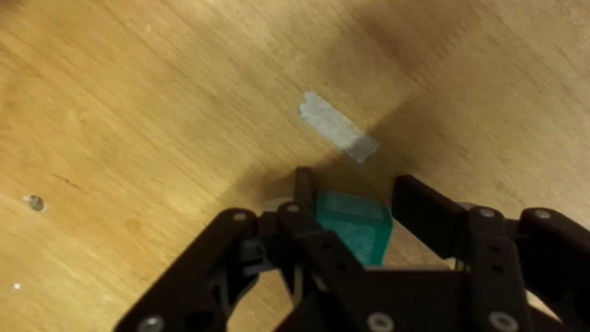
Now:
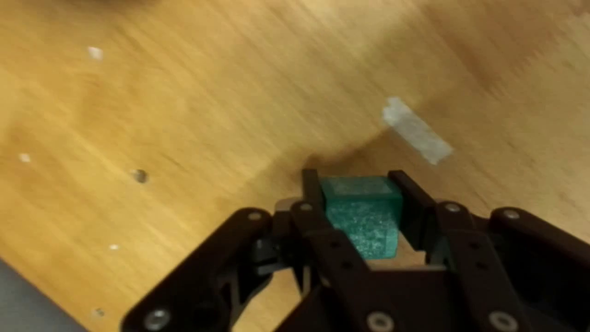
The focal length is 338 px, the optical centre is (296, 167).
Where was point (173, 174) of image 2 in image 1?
[73, 198]
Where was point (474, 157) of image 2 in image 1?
[403, 152]
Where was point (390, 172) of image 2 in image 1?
moved
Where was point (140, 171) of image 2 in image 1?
[34, 197]
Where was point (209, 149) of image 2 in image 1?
[110, 165]
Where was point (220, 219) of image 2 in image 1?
[135, 245]
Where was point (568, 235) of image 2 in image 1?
on the gripper
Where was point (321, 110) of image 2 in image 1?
[231, 112]
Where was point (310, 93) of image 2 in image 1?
[216, 93]
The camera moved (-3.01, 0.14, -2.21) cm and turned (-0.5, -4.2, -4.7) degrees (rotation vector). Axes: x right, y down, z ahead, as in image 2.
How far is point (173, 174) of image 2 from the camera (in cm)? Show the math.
Match in image 1: (73, 198)
Lens distortion: small
Corrected for the turn = (73, 198) rotated by (0.5, 4.2, 4.7) degrees = (106, 177)
Shift in x = 106 - 173 = -67 px
Pixels from centre = 106 - 296 = -190 px
Depth = (focal length * move right - pixels from centre * move ahead) / shift = (338 * (-3.01) - (-190) * (-2.21)) / (-67) = (-1017.38 - 419.9) / (-67) = -1437.28 / (-67) = 21.5 cm
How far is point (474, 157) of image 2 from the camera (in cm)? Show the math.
Match in image 1: (403, 152)
Lens distortion: small
Corrected for the turn = (403, 152) rotated by (0.5, 4.2, 4.7) degrees = (432, 159)
Shift in x = 432 - 474 = -42 px
Pixels from centre = 432 - 296 = 136 px
Depth = (focal length * move right - pixels from centre * move ahead) / shift = (338 * (-3.01) - 136 * (-2.21)) / (-42) = (-1017.38 - (-300.56)) / (-42) = -716.82 / (-42) = 17.1 cm
